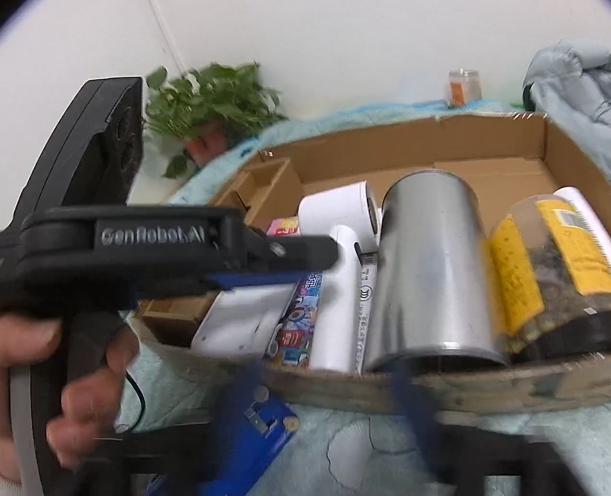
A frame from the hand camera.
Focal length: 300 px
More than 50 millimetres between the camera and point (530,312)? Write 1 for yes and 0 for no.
1
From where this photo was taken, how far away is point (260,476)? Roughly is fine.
161 millimetres
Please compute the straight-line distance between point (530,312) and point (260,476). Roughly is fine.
204 millimetres
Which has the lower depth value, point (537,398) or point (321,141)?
Point (537,398)
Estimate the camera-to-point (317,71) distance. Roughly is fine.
774 millimetres
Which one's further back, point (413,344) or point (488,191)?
Point (488,191)
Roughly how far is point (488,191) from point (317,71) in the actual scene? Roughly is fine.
687 millimetres
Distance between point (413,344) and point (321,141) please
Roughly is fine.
376 millimetres
